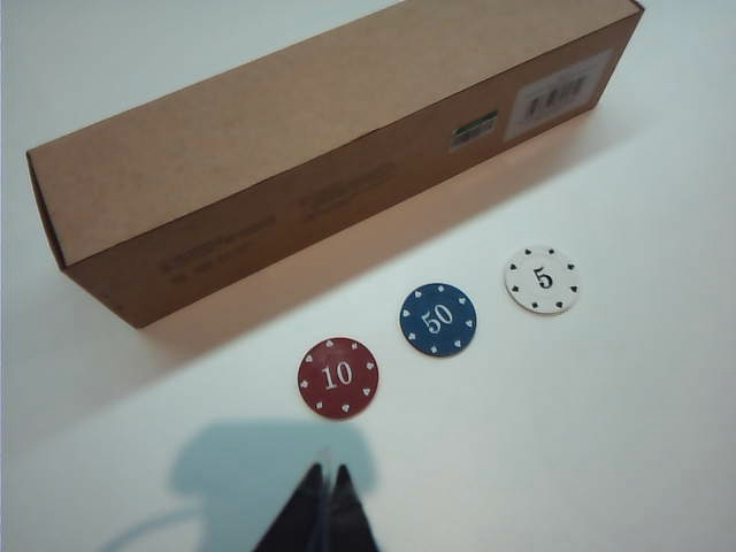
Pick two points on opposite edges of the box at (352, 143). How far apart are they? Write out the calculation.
Physical size ≈ 9.0 cm
Opposite edges: (311, 40), (380, 210)
Size in pixels = √((380 − 311)² + (210 − 40)²) = 183 px
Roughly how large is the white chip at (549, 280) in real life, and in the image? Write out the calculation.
Physical size ≈ 3.8 cm
Opposite edges: (505, 280), (577, 280)
Size in pixels = 577 − 505 = 72 px
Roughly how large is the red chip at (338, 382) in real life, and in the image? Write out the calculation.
Physical size ≈ 3.8 cm
Opposite edges: (338, 338), (338, 419)
Size in pixels = 419 − 338 = 81 px
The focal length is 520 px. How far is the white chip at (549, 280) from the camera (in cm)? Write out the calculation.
Distance from the camera = focal length × physical size ÷ size in pixels = 520 × 3.8 ÷ 72 = 27.4 cm
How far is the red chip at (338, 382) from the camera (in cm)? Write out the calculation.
Distance from the camera = focal length × physical size ÷ size in pixels = 520 × 3.8 ÷ 81 = 24.4 cm
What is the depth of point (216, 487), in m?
0.232
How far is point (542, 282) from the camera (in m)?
0.272
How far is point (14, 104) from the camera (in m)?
0.318
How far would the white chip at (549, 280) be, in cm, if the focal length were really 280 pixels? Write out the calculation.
Distance from the camera = focal length × physical size ÷ size in pixels = 280 × 3.8 ÷ 72 = 14.8 cm
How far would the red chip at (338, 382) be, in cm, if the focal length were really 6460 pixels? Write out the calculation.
Distance from the camera = focal length × physical size ÷ size in pixels = 6460 × 3.8 ÷ 81 = 303.1 cm
